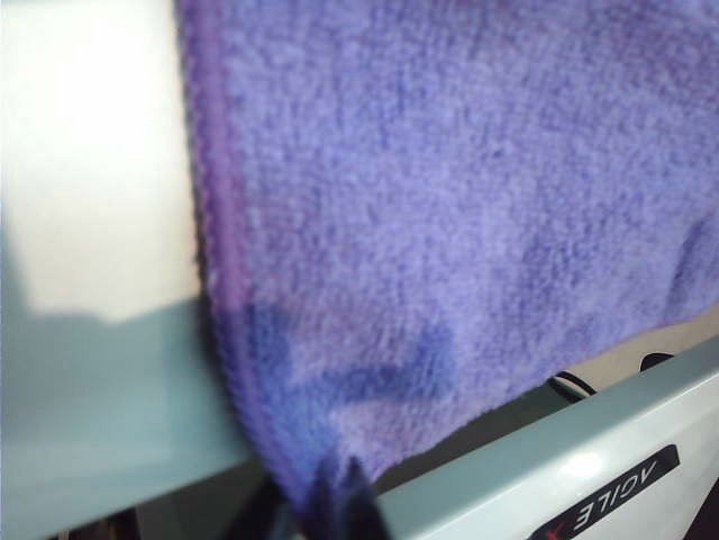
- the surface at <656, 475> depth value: 26.7cm.
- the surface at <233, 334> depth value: 7.8cm.
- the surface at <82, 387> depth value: 7.1cm.
